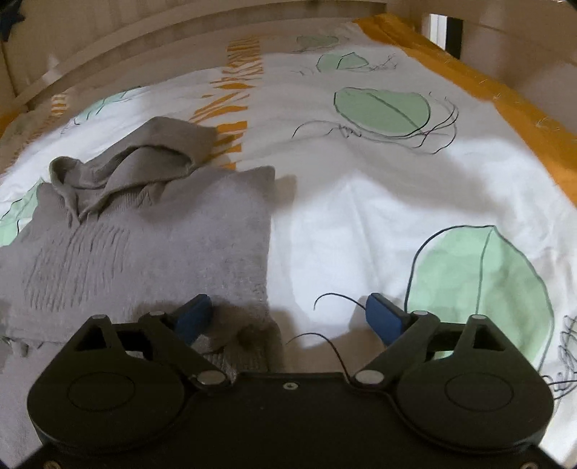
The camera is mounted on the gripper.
What depth would a depth sensor at the camera report for the sweater at <144, 245>? ~17.9 cm.
which is nearer, the spot at pixel <297, 210> or the spot at pixel <262, 140> The spot at pixel <297, 210>.
Along the viewing direction, how far away is the sheet at <360, 216>? ~17.7 cm.
